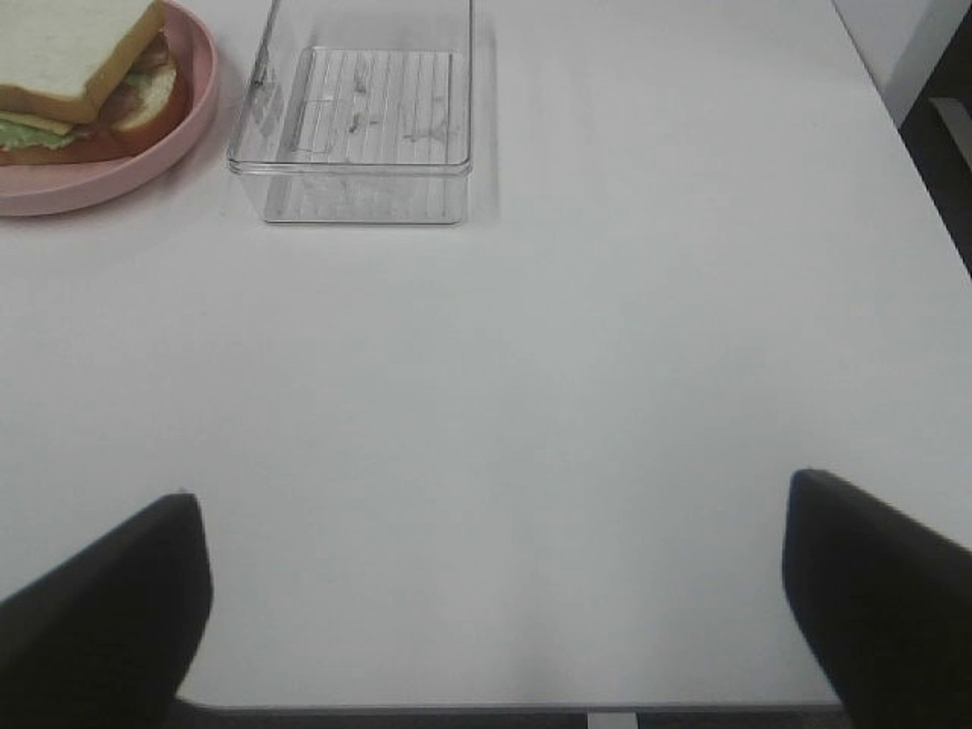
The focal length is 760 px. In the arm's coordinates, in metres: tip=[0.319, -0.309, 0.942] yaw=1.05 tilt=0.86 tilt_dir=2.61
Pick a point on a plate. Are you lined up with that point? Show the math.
Plate: pixel (138, 169)
Spot straight below the gripper: (465, 669)
Gap right in the picture ≈ -0.191 m
Gap up in the picture ≈ 0.269 m
Picture right, in the arm's axes = (cos(yaw), sin(yaw)) = (cos(1.05), sin(1.05)) = (0.498, 0.867)
Picture up, in the arm's axes = (-sin(yaw), cos(yaw)) = (-0.867, 0.498)
Move = gap right × picture right + gap up × picture up = -0.191 × (0.498, 0.867) + 0.269 × (-0.867, 0.498) = (-0.328, -0.032) m
Goal = tip + move = (0.319, -0.309) + (-0.328, -0.032) = (-0.009, -0.341) m
Distance to move = √((-0.328)² + (-0.032)²) = 0.330 m
Lined up (within 0.02 m)? 0.330 ≥ 0.02, so no
